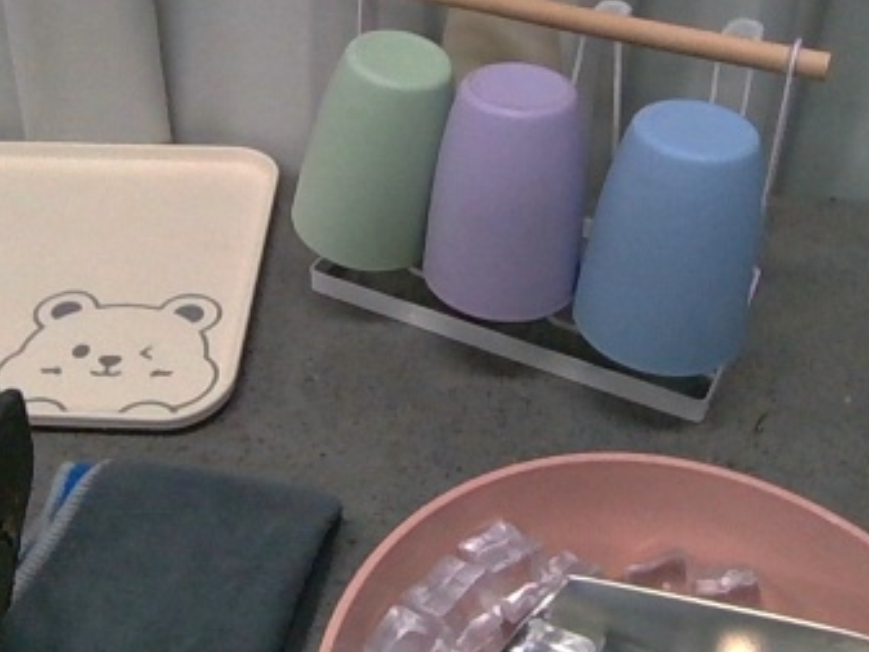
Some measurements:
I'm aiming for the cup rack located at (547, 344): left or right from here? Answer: right
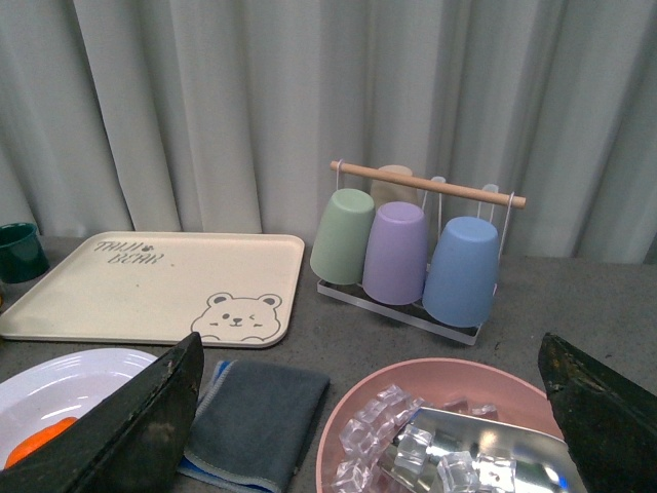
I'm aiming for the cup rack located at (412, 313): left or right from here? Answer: right
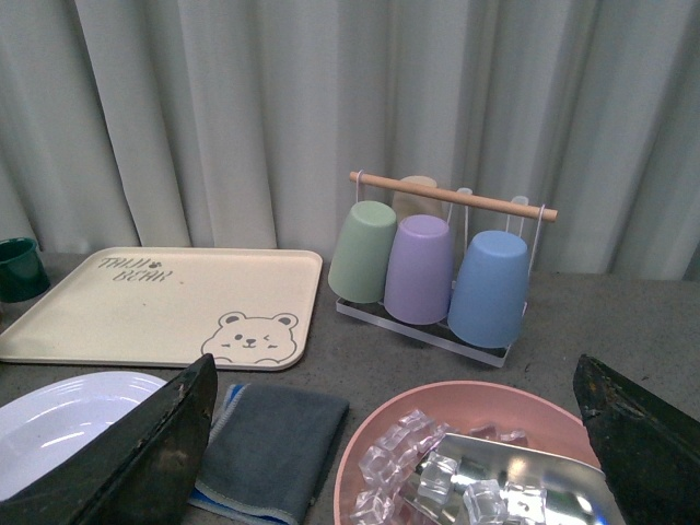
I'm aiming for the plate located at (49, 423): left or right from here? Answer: left
